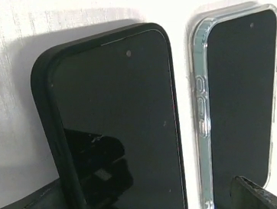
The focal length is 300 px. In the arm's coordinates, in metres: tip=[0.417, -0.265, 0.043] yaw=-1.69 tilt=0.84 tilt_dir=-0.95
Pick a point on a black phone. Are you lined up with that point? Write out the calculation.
Black phone: pixel (118, 166)
Spot straight below the gripper: (136, 174)
Gap right in the picture ≈ -0.012 m
Gap up in the picture ≈ 0.008 m
Picture right, in the arm's axes = (cos(yaw), sin(yaw)) = (cos(-1.69), sin(-1.69)) = (-0.119, -0.993)
Picture up, in the arm's axes = (-sin(yaw), cos(yaw)) = (0.993, -0.119)
Move = gap right × picture right + gap up × picture up = -0.012 × (-0.119, -0.993) + 0.008 × (0.993, -0.119) = (0.009, 0.011) m
Goal = tip + move = (0.417, -0.265) + (0.009, 0.011) = (0.426, -0.254) m
Length of the move = √(0.009² + 0.011²) = 0.014 m
Lined up (within 0.02 m)? 0.014 < 0.02, so yes
